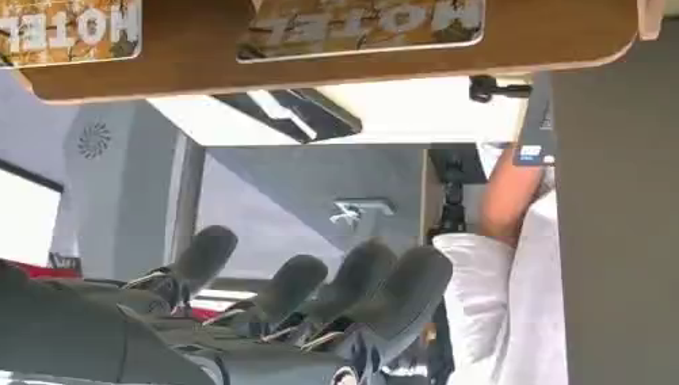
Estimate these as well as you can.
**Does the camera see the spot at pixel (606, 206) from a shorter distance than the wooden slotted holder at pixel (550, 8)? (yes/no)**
No.

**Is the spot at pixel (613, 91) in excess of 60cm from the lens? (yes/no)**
No.

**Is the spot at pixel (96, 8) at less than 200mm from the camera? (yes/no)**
Yes.

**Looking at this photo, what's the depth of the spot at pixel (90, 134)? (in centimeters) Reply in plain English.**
The distance from the camera to the spot at pixel (90, 134) is 145cm.

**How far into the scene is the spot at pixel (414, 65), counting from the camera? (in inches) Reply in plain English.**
The distance between the lens and the spot at pixel (414, 65) is 6in.

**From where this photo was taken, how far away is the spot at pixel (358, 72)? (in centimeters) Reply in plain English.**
In this image, the depth of the spot at pixel (358, 72) is roughly 17cm.

